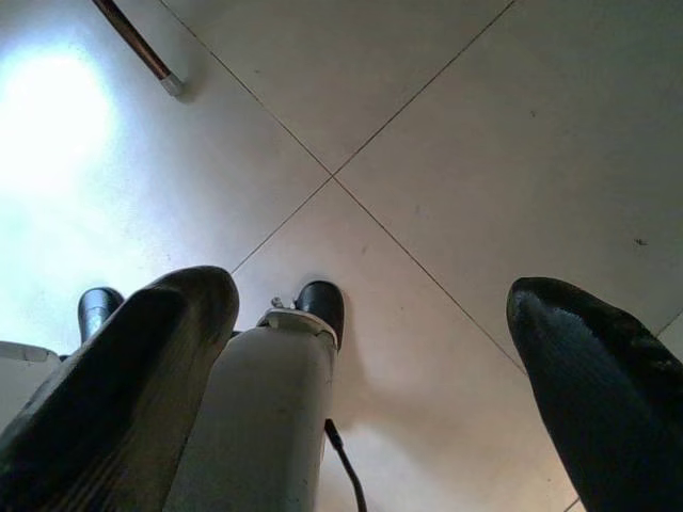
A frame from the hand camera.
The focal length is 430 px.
<question>Need the farther of the surface at x=137, y=176 and the surface at x=571, y=306 from the camera.</question>
<answer>surface at x=137, y=176</answer>
<question>Which of the surface at x=565, y=433 or the surface at x=208, y=56 is the shorter distance from the camera?</question>
<answer>surface at x=565, y=433</answer>
<question>From where this photo was taken, how far away is the surface at x=95, y=143? (in cm) Round it. Leave out the unit.</question>
<answer>62</answer>
<question>Can you estimate how far the surface at x=95, y=143 is from the surface at x=158, y=260? (in cm) Round it. Leave out the unit.</question>
<answer>19</answer>
